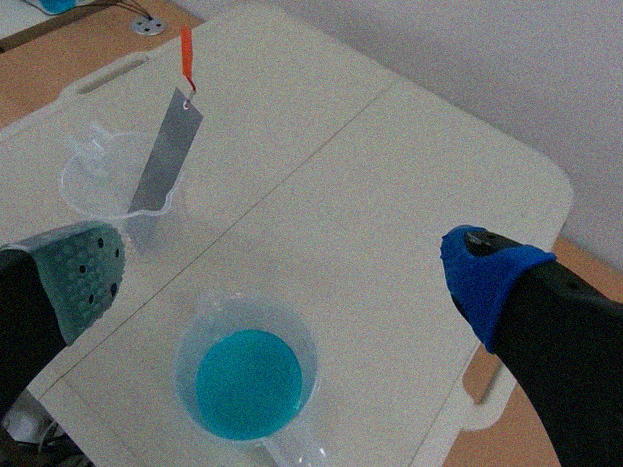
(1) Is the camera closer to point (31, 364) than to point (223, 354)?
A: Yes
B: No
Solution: A
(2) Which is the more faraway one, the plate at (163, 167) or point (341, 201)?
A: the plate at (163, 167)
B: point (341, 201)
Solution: B
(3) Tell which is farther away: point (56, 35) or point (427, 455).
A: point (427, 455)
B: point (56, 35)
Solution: B
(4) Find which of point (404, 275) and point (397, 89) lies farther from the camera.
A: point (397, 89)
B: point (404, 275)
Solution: A
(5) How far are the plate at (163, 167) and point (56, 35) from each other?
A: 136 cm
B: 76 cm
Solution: B
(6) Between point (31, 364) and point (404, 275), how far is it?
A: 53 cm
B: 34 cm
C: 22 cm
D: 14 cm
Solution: B
